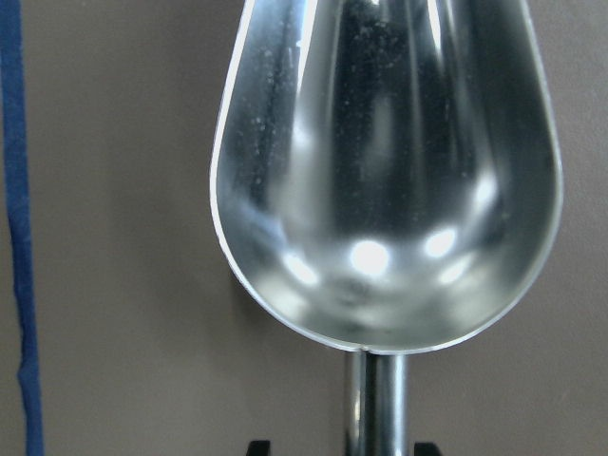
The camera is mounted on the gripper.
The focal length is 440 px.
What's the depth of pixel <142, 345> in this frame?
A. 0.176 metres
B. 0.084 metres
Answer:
A. 0.176 metres
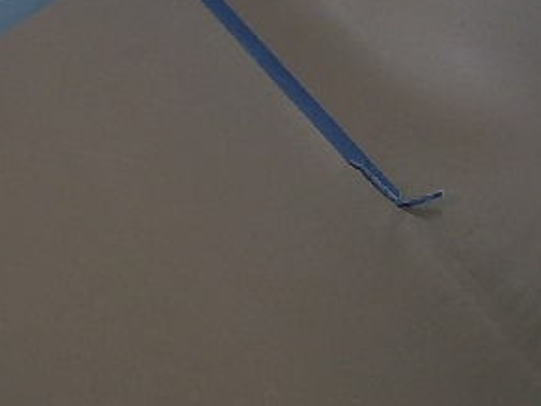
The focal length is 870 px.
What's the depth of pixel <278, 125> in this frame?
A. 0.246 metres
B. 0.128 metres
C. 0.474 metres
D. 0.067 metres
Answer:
C. 0.474 metres
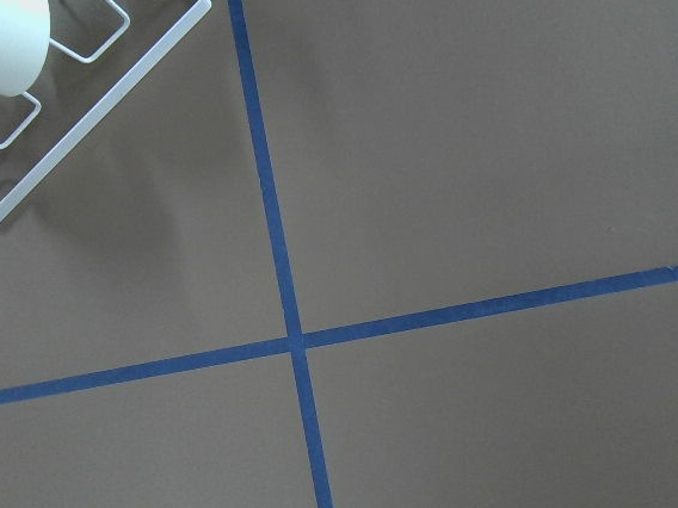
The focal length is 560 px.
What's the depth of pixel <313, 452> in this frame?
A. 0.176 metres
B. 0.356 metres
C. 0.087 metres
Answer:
B. 0.356 metres
